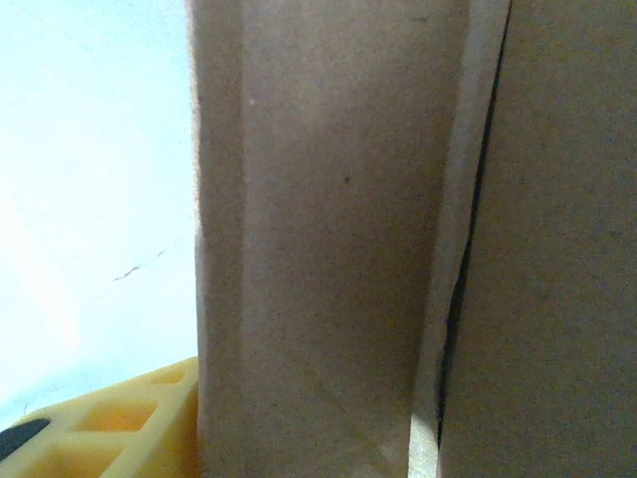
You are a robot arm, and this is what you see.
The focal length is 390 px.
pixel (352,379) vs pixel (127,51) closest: Pixel (352,379).
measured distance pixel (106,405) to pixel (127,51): 6.5 inches.
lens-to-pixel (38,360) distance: 7.6 inches.
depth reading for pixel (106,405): 2.7 inches.
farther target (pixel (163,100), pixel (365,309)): Pixel (163,100).
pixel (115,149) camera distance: 7.3 inches.
